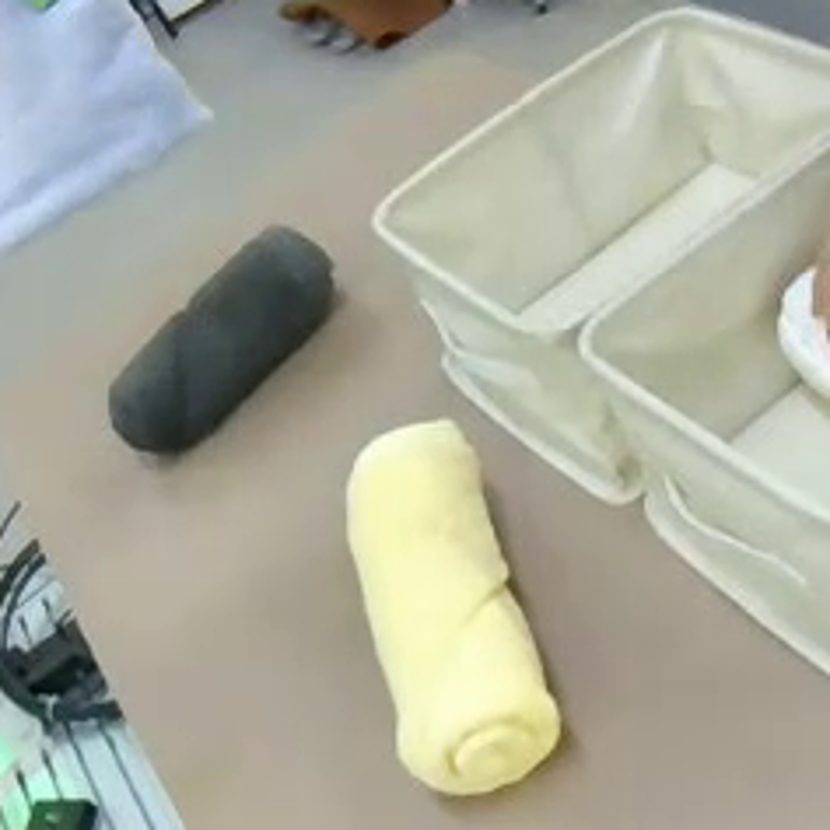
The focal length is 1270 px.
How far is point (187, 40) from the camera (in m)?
3.734
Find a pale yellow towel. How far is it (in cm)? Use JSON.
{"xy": [478, 719], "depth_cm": 62.6}
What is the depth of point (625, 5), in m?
2.885
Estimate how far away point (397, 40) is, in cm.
319.5
